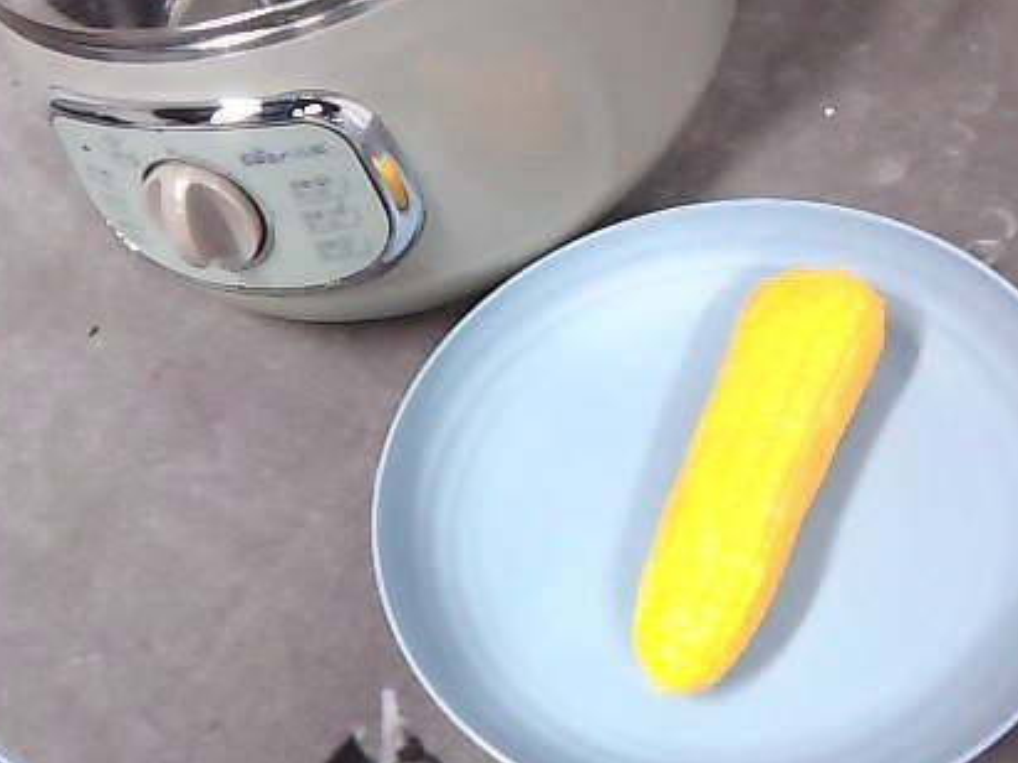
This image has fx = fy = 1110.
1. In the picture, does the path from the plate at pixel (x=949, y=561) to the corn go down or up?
Up.
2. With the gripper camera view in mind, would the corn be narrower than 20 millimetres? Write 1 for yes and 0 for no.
0
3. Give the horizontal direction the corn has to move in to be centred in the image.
Left.
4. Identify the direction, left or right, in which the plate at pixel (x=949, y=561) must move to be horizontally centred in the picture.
Left.
